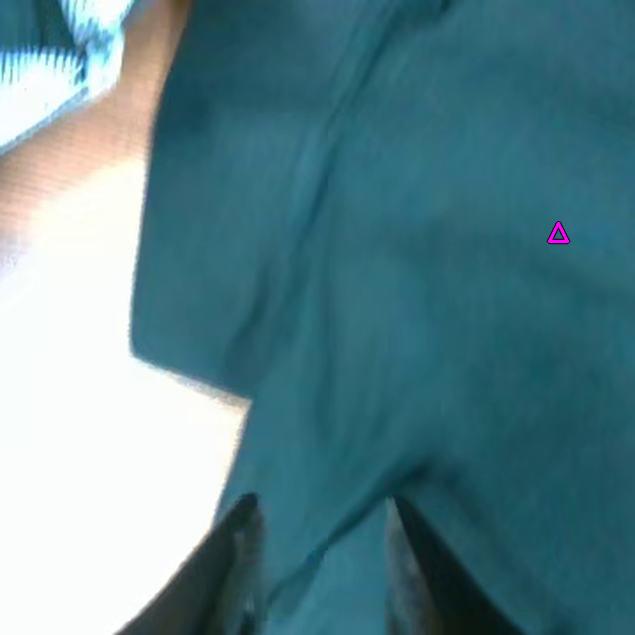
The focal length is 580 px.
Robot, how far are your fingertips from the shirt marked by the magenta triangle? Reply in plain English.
I estimate 208 mm.

